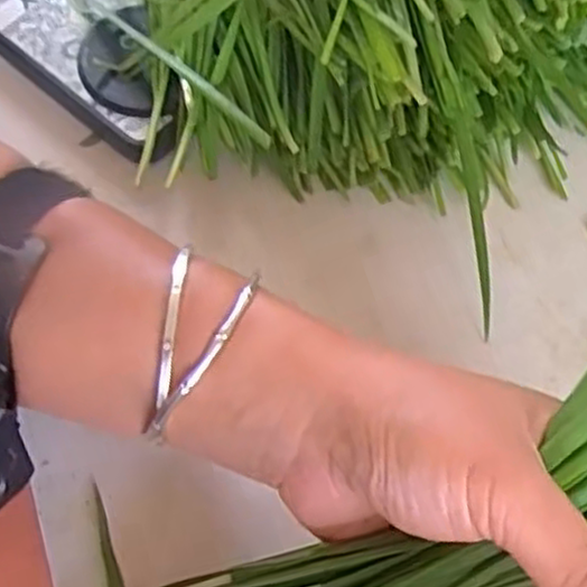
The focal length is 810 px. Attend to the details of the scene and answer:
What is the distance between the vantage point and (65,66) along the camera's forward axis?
35.3cm

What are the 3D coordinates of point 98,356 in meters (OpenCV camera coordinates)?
(-0.057, 0.019, 0.238)

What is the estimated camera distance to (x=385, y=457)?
0.20 m

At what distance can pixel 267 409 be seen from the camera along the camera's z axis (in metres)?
0.23

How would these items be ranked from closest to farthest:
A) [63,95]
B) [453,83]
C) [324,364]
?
[324,364] → [453,83] → [63,95]

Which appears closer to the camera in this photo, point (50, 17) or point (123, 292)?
point (123, 292)

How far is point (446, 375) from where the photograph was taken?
22.6 centimetres

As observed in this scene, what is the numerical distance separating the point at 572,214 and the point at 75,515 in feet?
0.76

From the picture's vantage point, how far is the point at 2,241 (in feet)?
0.81

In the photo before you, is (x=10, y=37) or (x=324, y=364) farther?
(x=10, y=37)

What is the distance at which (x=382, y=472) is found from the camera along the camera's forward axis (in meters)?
0.21

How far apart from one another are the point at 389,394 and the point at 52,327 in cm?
10.1

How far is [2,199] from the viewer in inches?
9.93

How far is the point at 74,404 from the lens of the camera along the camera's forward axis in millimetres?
250

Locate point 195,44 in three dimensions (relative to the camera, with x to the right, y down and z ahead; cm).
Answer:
(-4.0, -10.1, 33.9)

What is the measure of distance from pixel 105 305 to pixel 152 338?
0.70 inches

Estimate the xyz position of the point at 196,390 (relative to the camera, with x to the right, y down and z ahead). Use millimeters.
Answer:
(-28, 28, 232)

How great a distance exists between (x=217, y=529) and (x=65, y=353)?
8.9 cm

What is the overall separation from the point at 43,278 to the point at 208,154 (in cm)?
11.8

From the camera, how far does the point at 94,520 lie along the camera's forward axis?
279 millimetres

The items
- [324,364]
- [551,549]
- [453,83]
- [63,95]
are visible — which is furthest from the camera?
[63,95]

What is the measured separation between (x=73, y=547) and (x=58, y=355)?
0.257 ft
